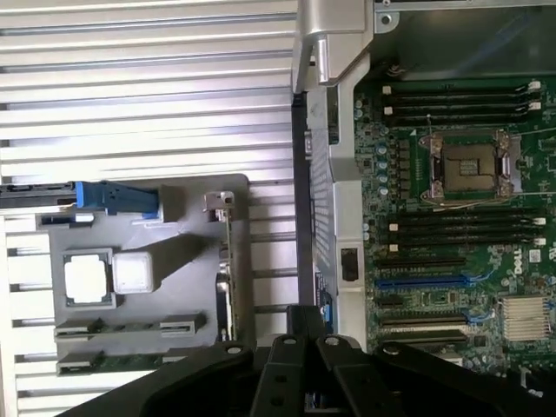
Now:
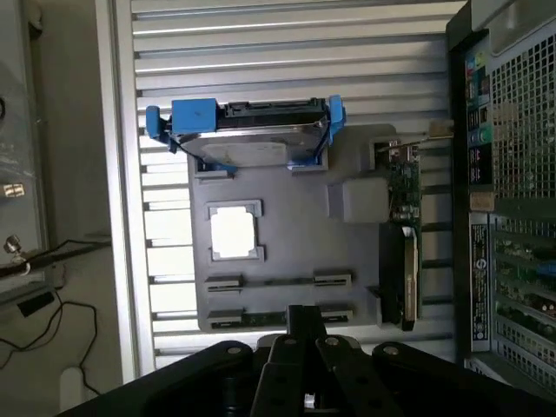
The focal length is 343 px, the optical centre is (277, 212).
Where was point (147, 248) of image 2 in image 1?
[11, 292]
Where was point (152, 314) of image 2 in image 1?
[16, 356]
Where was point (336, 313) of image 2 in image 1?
[178, 358]
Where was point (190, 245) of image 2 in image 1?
[53, 289]
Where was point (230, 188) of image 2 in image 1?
[86, 236]
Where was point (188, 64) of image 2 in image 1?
[50, 116]
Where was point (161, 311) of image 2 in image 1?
[24, 353]
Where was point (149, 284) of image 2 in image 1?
[13, 327]
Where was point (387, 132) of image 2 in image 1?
[236, 183]
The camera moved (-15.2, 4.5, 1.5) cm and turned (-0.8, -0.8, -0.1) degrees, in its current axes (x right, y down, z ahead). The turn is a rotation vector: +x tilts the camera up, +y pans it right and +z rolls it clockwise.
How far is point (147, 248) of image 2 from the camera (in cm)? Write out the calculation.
Same point in image 1: (11, 292)
Lens distortion: small
Corrected for the turn = (11, 292) rotated by (0.8, 0.8, 0.1) degrees = (19, 286)
Shift in x = 19 - 147 = -128 px
Pixels from centre = 19 - 277 = -258 px
Depth = (focal length · move right - pixels from centre · move ahead) / shift = (343 · (-15.2) - (-258) · 1.5) / (-128) = (-5213.6 - (-387)) / (-128) = -4826.6 / (-128) = 37.7 cm
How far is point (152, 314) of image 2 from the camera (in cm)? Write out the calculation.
Same point in image 1: (16, 356)
Lens distortion: small
Corrected for the turn = (16, 356) rotated by (0.8, 0.8, 0.1) degrees = (25, 348)
Shift in x = 25 - 152 = -127 px
Pixels from centre = 25 - 277 = -252 px
Depth = (focal length · move right - pixels from centre · move ahead) / shift = (343 · (-15.2) - (-252) · 1.5) / (-127) = (-5213.6 - (-378)) / (-127) = -4835.6 / (-127) = 38.1 cm
